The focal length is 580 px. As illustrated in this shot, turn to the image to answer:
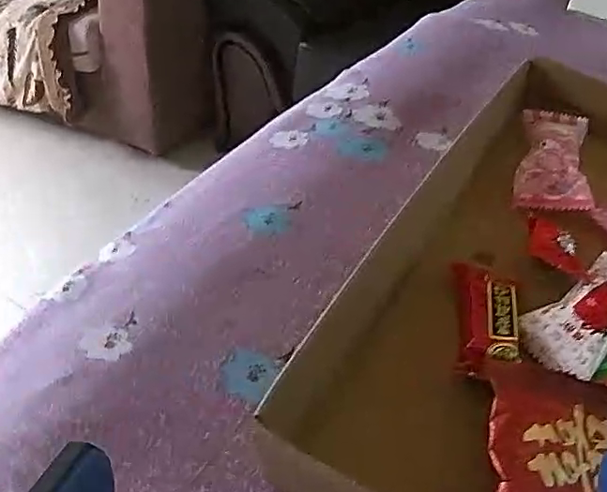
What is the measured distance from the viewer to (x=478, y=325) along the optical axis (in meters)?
0.207

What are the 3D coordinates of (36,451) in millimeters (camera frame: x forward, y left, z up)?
(178, 95, -70)

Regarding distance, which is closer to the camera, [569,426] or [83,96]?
[569,426]

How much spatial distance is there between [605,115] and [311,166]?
19.6 cm

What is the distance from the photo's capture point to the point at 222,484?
0.178 metres

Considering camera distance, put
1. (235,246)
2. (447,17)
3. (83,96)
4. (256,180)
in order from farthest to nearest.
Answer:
(83,96) > (447,17) > (256,180) > (235,246)

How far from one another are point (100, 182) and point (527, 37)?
125.1cm

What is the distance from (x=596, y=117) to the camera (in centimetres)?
33.2

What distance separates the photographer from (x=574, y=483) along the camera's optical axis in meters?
0.157

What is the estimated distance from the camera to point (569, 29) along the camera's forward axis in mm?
466

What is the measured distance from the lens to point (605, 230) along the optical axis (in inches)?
10.51

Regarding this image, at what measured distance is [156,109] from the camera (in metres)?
1.412

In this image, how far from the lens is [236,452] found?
0.187m

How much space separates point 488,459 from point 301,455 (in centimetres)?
7.8

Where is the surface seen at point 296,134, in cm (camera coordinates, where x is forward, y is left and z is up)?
(31.5, 0.4, 6.1)

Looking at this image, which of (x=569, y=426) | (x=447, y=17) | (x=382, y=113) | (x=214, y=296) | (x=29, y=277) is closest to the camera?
(x=569, y=426)

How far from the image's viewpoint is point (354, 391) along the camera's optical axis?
206mm

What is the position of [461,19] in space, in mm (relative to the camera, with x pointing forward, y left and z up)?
(442, -127, 190)

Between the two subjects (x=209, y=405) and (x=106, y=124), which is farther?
(x=106, y=124)

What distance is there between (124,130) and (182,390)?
1.433 metres

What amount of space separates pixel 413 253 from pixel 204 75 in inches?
52.97

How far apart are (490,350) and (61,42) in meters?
1.529

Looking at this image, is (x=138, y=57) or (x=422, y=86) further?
(x=138, y=57)
